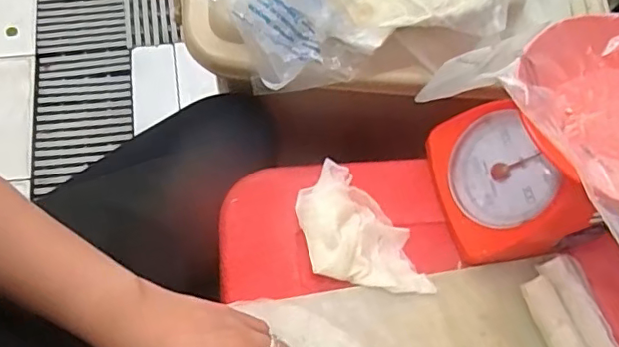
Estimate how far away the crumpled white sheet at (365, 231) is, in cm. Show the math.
Opposite edges: (321, 173), (435, 293)
True size ≈ 15.3 cm
Size in the image = √((435 − 321)² + (293 − 173)²) = 166 px
Focal length ≈ 570 px
Distance = focal length × true size ÷ size in the image = 570 × 15.3 ÷ 166 = 52.5 cm
